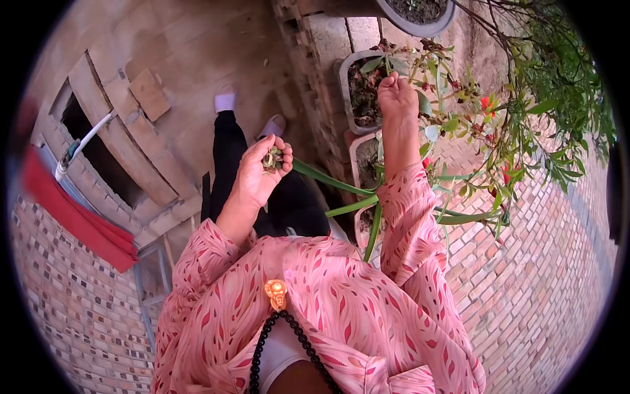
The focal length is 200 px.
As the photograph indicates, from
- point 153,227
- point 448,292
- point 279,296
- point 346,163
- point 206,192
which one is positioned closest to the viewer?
point 279,296

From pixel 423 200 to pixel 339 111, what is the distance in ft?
1.480

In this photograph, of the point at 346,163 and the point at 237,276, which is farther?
the point at 346,163

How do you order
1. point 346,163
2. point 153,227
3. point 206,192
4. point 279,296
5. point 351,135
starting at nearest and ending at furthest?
point 279,296 < point 206,192 < point 351,135 < point 346,163 < point 153,227

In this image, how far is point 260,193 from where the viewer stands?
0.293m

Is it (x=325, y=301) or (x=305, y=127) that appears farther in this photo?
(x=305, y=127)

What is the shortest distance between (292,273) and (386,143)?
0.748 feet

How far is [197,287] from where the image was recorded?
23.9 cm

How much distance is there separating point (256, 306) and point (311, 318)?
55 mm

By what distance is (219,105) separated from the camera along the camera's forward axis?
0.728m

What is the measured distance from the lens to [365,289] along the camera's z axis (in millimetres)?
202

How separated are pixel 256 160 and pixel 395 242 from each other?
23.6 centimetres

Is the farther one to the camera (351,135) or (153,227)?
(153,227)

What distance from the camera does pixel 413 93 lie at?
0.271 m

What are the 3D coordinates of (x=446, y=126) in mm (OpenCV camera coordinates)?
(242, -125, 300)

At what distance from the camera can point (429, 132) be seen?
290mm

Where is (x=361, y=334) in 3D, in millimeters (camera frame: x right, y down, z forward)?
(45, 134, 157)

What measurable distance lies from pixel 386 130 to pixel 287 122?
0.803 metres

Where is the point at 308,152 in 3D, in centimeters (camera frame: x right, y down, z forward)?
(-4.0, -24.8, 115.5)

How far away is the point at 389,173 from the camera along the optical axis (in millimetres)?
290

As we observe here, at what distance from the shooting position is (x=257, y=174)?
0.926 feet

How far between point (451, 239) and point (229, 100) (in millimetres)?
1348

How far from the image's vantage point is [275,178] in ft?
1.064
